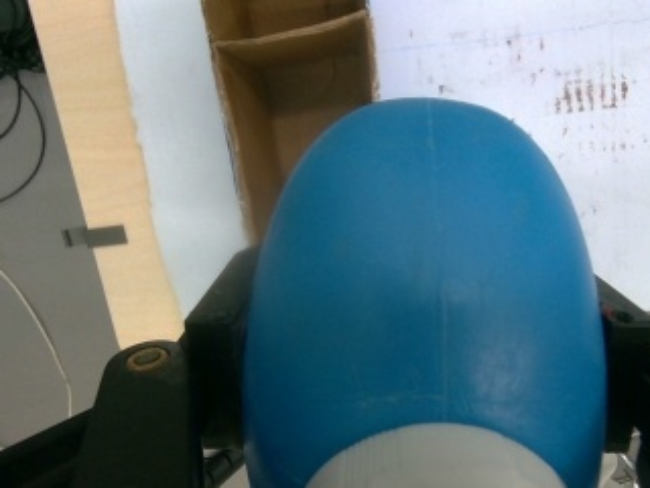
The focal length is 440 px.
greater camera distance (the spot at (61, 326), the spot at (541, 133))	the spot at (61, 326)
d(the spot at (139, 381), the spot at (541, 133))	45.7 cm
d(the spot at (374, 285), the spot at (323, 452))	2.5 cm
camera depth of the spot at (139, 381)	6.7 cm
